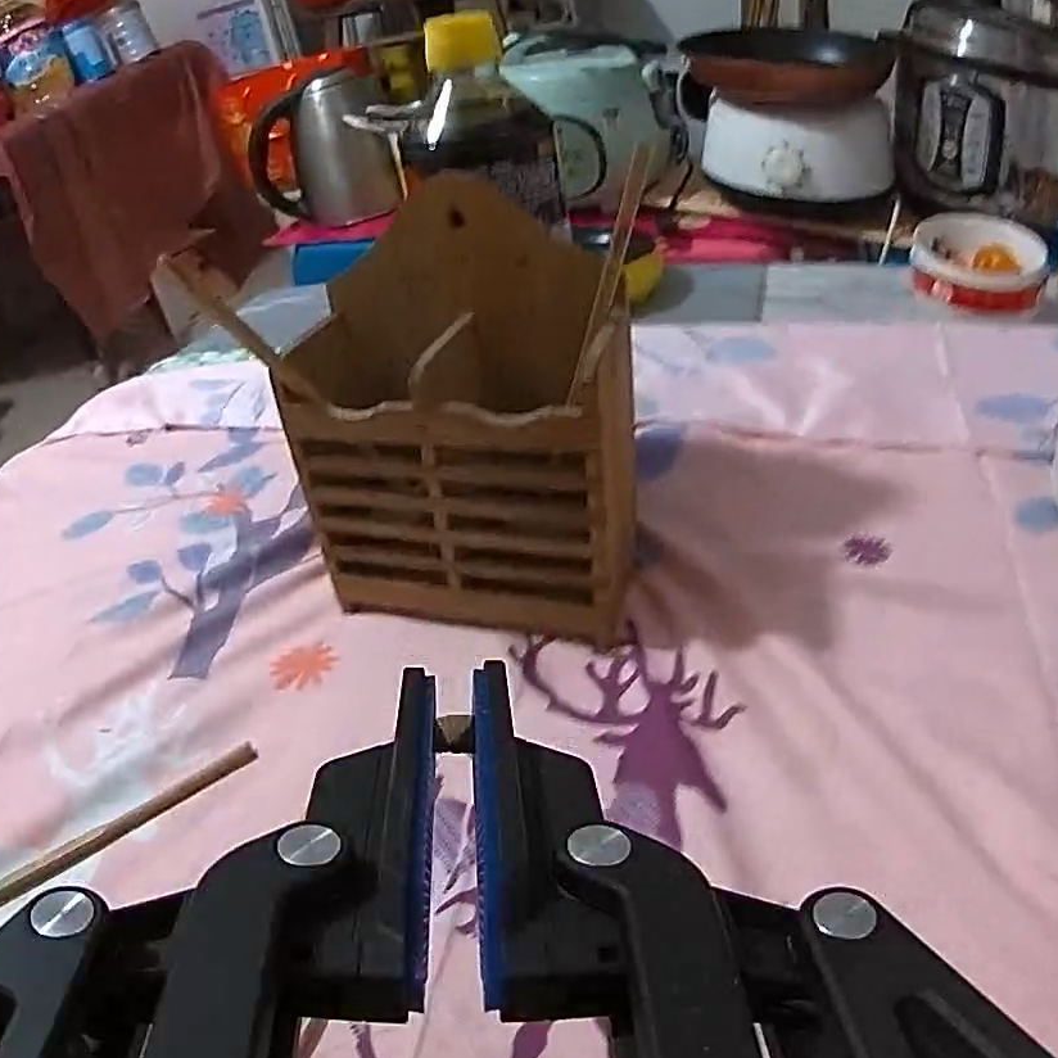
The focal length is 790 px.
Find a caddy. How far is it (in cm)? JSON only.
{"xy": [471, 453], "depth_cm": 32.1}
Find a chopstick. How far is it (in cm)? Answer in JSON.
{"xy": [78, 849], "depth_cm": 28.9}
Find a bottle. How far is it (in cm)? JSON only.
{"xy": [475, 113], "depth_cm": 32.2}
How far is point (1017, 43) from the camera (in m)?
0.561
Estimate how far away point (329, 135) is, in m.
1.004
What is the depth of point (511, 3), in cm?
185.6
